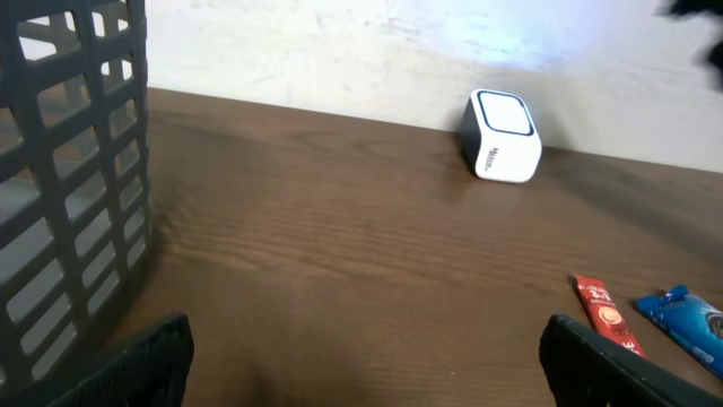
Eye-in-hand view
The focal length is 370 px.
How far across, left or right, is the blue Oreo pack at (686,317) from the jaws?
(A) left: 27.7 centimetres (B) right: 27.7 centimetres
B
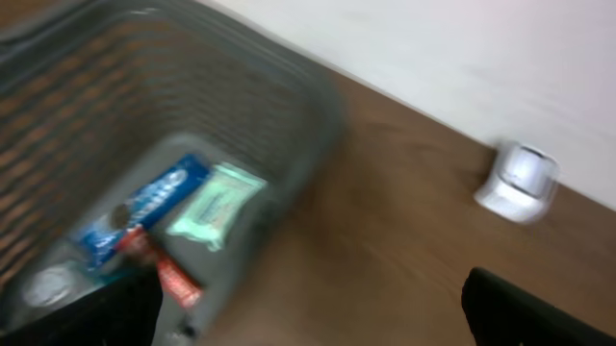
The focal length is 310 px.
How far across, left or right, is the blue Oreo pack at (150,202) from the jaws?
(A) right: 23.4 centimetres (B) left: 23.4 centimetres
B
